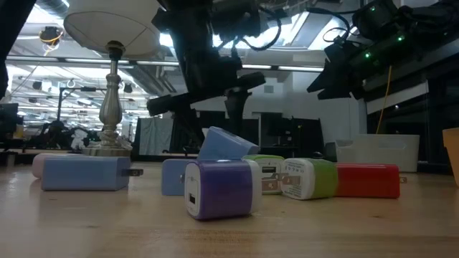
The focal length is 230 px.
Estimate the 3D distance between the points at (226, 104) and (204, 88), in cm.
10.7
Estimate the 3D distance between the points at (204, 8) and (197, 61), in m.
0.088
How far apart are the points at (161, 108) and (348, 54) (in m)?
0.412
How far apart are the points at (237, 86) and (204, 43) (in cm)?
8.2
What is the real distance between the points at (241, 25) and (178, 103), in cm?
14.3
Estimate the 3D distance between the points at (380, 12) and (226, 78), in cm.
38.9
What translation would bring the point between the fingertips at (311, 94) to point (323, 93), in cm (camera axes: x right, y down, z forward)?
3.3, -0.5, 1.1
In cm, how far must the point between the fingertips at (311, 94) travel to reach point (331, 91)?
5.0
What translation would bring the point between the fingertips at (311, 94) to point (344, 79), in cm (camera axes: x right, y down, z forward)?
7.7, -3.5, -0.3
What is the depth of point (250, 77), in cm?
35.2
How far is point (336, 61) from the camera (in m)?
0.442
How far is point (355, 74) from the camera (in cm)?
48.2
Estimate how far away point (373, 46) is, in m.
0.471
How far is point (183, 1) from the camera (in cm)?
35.1
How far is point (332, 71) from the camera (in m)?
0.475
